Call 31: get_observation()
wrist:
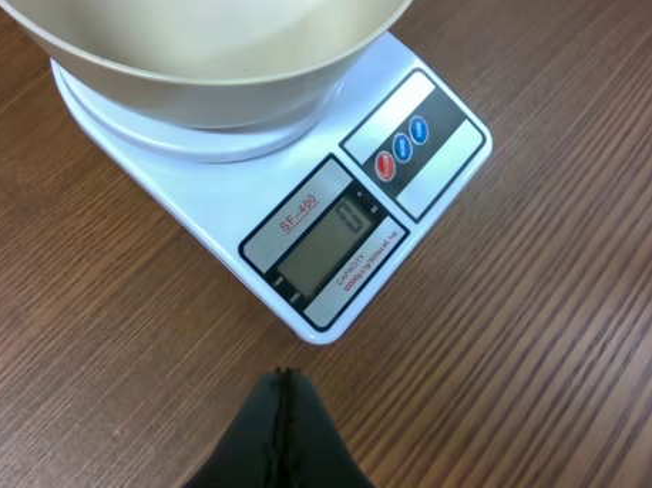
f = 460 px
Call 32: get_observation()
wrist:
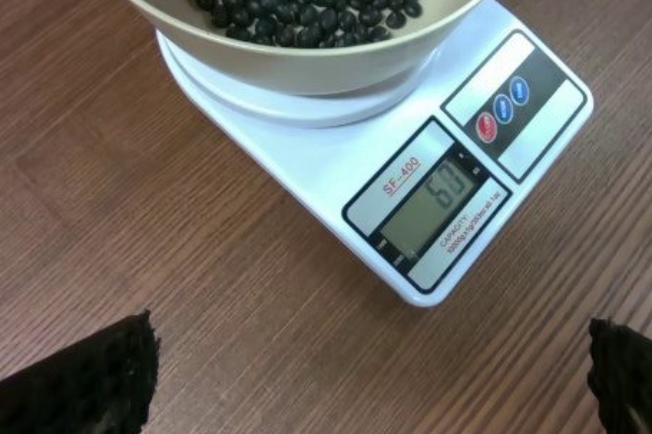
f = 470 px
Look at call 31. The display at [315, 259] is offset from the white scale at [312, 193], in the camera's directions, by 0.0 inches to the right, 1.2 inches down and 0.2 inches back.
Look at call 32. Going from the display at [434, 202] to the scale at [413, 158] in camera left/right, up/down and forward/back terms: 0.4 inches to the left, 0.8 inches up and 0.1 inches forward.
